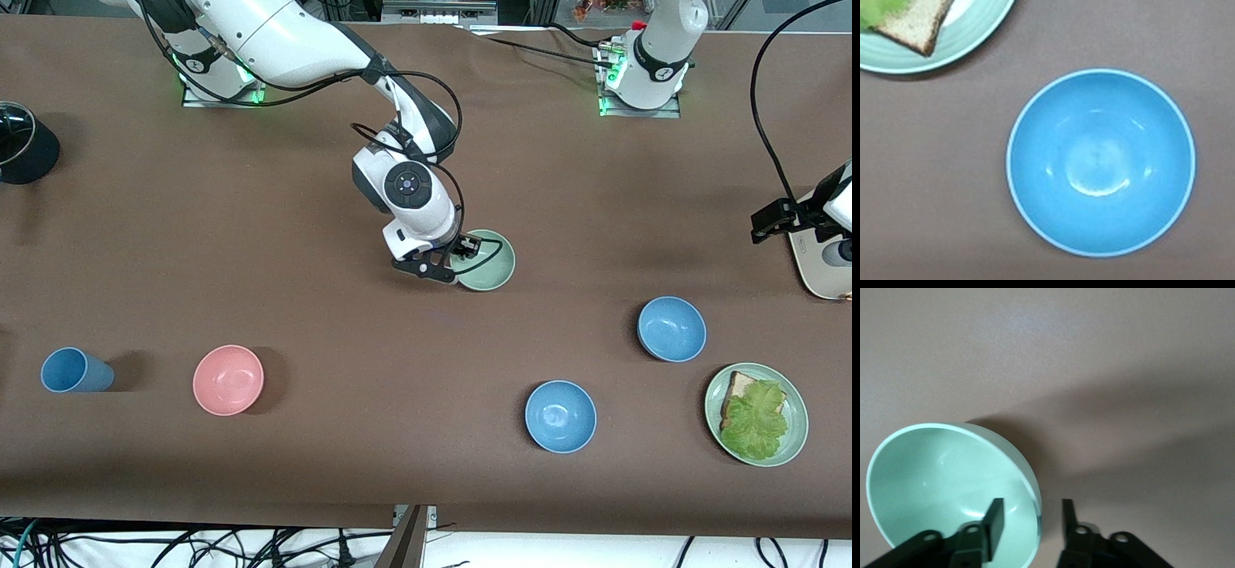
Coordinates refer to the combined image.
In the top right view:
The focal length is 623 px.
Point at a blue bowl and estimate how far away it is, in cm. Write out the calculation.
Pixel: (1101, 164)
Endpoints: (1006, 163), (1197, 163)
Span in pixels = 1197 - 1006 = 191 px
Real span: about 13.8 cm
Depth = focal length * real span / span in pixels = 623 * 13.8 / 191 = 45.0 cm
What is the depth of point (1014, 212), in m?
0.508
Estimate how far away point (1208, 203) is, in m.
0.501
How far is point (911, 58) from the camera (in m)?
0.483
